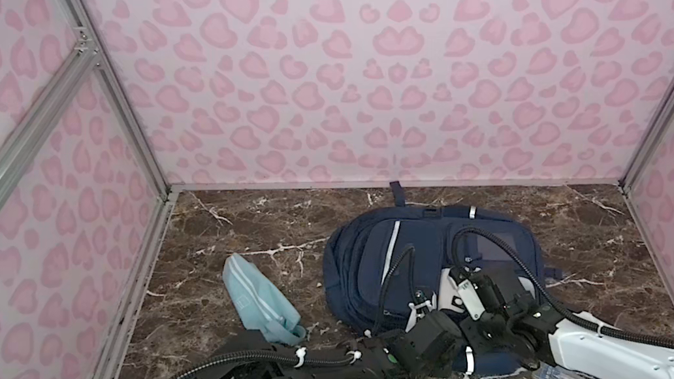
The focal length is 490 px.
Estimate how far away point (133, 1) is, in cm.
91.4
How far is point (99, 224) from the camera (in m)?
1.022
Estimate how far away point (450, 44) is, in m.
0.989
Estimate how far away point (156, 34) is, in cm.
96.1
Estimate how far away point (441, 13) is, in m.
0.946
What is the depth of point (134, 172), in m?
1.162
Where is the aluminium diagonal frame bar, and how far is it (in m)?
(82, 54), 0.913 m
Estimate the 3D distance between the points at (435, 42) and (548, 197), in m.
0.488
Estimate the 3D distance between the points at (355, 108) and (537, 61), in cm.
39.7
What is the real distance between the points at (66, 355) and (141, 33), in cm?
62.9
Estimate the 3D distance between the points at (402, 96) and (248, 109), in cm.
34.6
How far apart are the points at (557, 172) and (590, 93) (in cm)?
23.5
